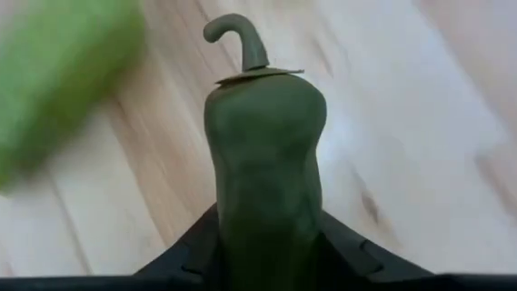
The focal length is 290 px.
distance camera the dark green pepper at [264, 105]
A) 0.053 m
B) 0.074 m
C) 0.038 m
D) 0.027 m
B

